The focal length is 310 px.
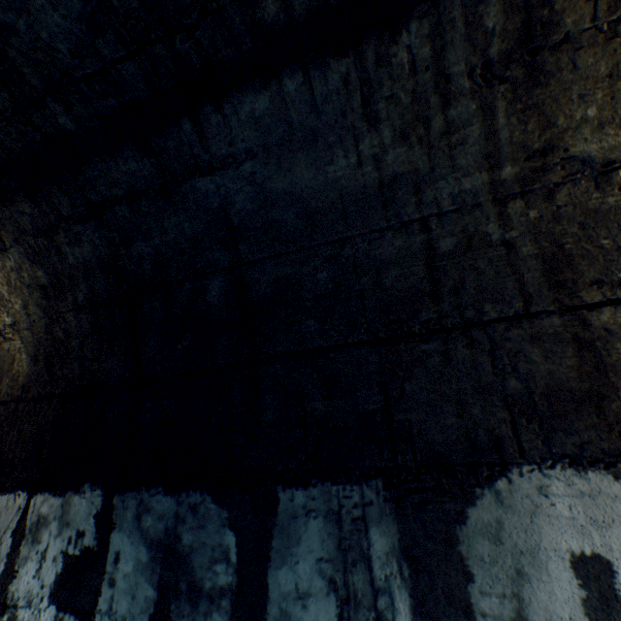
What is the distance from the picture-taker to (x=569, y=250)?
0.77 metres

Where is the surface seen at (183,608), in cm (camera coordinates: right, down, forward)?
(-34, 79, 82)

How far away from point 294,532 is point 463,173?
1051mm

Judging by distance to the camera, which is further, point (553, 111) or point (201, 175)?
point (201, 175)

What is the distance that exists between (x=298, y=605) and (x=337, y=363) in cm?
58

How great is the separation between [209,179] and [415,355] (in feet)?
2.77

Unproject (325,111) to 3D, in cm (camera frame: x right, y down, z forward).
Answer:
(4, -56, 87)

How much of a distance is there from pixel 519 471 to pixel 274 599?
0.66m

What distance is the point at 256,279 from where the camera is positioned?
3.38 ft

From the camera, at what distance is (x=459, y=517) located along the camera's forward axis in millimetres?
697

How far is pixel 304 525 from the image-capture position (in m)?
0.80

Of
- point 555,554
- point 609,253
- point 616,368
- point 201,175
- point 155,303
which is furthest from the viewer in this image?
point 155,303

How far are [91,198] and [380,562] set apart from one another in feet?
4.67

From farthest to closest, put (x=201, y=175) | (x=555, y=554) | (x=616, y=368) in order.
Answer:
1. (x=201, y=175)
2. (x=616, y=368)
3. (x=555, y=554)

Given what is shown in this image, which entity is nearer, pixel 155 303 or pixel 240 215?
pixel 240 215

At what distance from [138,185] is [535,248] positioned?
1.23 m

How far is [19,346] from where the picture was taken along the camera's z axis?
1367mm

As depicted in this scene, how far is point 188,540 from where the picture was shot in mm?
883

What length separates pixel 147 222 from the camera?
111 centimetres

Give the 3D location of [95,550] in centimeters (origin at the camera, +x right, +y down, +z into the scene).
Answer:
(-67, 75, 97)

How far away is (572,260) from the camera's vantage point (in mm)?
765

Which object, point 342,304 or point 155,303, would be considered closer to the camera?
point 342,304

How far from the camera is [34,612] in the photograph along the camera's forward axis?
97 cm
